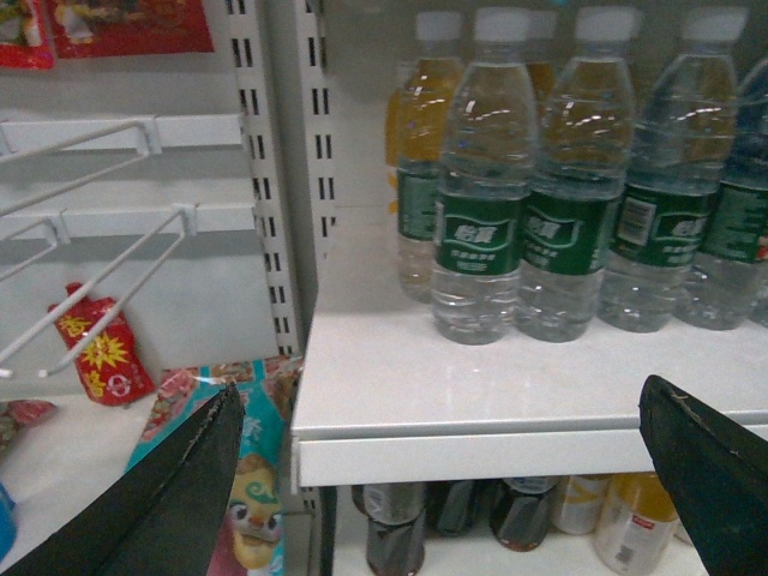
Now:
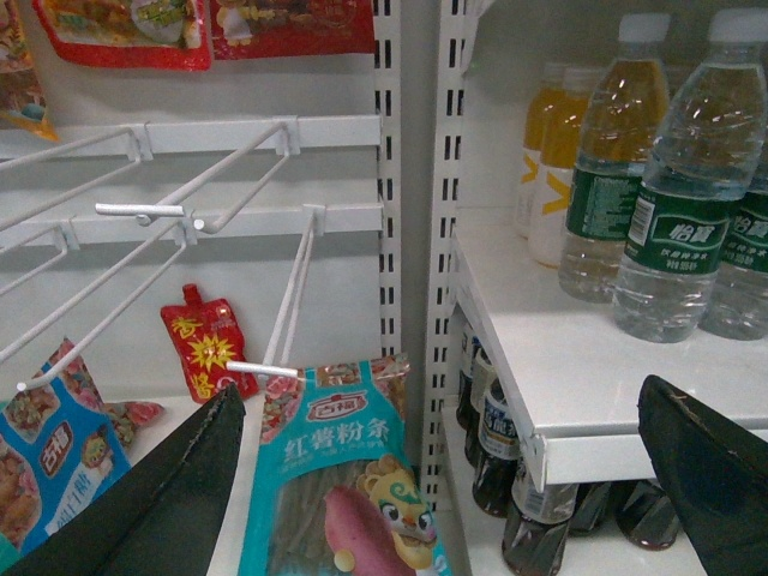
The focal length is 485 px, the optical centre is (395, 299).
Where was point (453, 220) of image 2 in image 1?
[333, 219]
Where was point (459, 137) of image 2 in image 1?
[328, 136]
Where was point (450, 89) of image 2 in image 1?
[314, 88]
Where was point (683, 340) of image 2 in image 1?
[493, 342]
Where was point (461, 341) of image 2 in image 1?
hidden
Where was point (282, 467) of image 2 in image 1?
hidden
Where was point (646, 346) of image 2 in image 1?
[453, 348]
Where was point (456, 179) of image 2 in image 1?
[331, 178]
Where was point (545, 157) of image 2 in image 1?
[387, 157]
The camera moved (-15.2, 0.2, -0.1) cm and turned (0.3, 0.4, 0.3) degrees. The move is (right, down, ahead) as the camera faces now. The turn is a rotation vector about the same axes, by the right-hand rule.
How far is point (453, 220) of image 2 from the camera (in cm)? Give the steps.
Same point in image 1: (333, 219)
Lens distortion: small
With the camera's turn undone = (333, 219) rotated by (-0.3, -0.4, -0.3) degrees = (329, 222)
Disparity in x = 329 − 453 = -124 px
Pixels from centre = 329 − 395 = -66 px
Depth = (focal length × move right − pixels from centre × move ahead) ÷ disparity = (485 × (-15.2) − (-66) × (-0.1)) ÷ (-124) = (-7372 − 6.6) ÷ (-124) = -7378.6 ÷ (-124) = 59.5 cm
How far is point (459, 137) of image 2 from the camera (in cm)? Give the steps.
Same point in image 1: (328, 136)
Lens distortion: small
With the camera's turn undone = (328, 136) rotated by (-0.3, -0.4, -0.3) degrees = (324, 139)
Disparity in x = 324 − 459 = -135 px
Pixels from centre = 324 − 395 = -71 px
Depth = (focal length × move right − pixels from centre × move ahead) ÷ disparity = (485 × (-15.2) − (-71) × (-0.1)) ÷ (-135) = (-7372 − 7.1) ÷ (-135) = -7379.1 ÷ (-135) = 54.7 cm
